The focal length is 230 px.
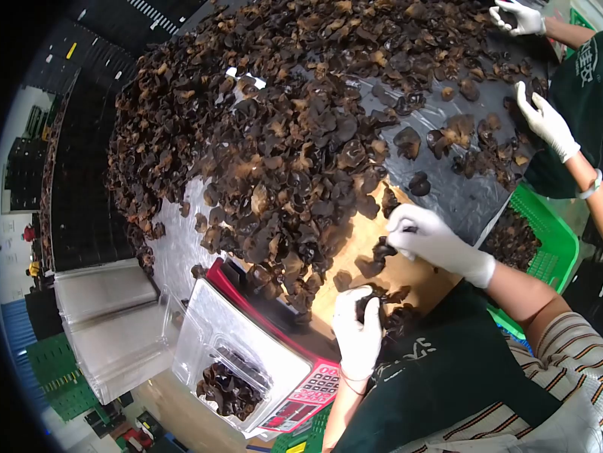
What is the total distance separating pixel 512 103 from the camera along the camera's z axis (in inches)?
9.39

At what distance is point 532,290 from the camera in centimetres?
18.3

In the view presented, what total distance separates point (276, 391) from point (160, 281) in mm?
390

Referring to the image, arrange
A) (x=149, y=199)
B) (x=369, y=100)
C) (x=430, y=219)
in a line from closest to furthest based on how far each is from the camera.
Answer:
(x=430, y=219) → (x=369, y=100) → (x=149, y=199)

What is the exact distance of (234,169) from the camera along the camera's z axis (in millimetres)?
340

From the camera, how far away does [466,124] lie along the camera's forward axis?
0.887ft

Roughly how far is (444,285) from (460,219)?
0.110 m

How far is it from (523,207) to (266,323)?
0.843 metres

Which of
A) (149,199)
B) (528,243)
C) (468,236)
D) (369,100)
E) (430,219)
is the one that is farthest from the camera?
(528,243)

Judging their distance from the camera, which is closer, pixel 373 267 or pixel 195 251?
pixel 373 267

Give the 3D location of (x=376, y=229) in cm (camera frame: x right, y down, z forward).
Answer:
(11.5, 0.4, 34.6)

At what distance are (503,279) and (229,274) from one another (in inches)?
16.90

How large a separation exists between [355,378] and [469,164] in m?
0.369

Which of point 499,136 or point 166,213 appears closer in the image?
point 499,136

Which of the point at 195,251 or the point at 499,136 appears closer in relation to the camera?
the point at 499,136

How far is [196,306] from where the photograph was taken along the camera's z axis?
1.070ft

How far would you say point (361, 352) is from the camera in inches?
10.58

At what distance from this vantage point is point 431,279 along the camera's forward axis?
0.319m

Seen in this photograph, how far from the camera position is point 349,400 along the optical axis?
25.7 cm

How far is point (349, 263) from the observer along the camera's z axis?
35.9cm

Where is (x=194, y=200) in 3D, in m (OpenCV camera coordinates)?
(-0.228, -0.054, 0.453)

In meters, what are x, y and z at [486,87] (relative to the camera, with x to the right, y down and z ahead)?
(0.324, -0.269, 0.267)

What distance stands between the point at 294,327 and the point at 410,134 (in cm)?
37.8
